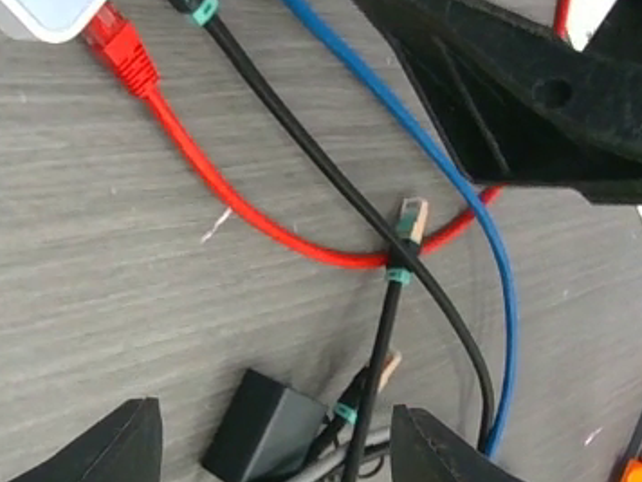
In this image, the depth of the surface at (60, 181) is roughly 26.0 cm.
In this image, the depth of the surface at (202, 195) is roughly 30.4 cm.
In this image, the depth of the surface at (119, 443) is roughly 11.1 cm.
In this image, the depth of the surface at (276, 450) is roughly 32.9 cm.
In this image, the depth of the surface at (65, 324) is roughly 27.2 cm.
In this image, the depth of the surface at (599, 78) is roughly 18.9 cm.
